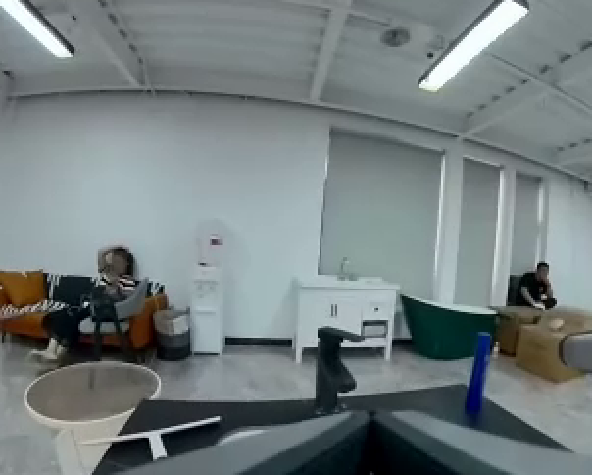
1. Which of these two is further from the camera: the point at x=322, y=55, the point at x=204, y=291?
the point at x=204, y=291
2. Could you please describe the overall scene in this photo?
This is a bright indoor room with pale walls, a white beamed ceiling and strip lights. An orange sofa, a water dispenser, a white vanity cabinet, a green bathtub and some cardboard boxes are set out along the far side. Two people are seated, one on each side of the room, and a dark surface with a black faucet is in the foreground.
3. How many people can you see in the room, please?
There are two people in the room.
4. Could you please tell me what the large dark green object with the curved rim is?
It is a freestanding bathtub.
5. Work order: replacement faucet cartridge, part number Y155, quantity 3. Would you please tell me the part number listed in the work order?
The part number listed is Y155.
6. Which has more distance from the camera: the point at x=324, y=301 or the point at x=353, y=226?
the point at x=353, y=226
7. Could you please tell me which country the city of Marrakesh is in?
Morocco
8. Need the farther of the point at x=298, y=183 and the point at x=157, y=436 from the camera.
the point at x=298, y=183
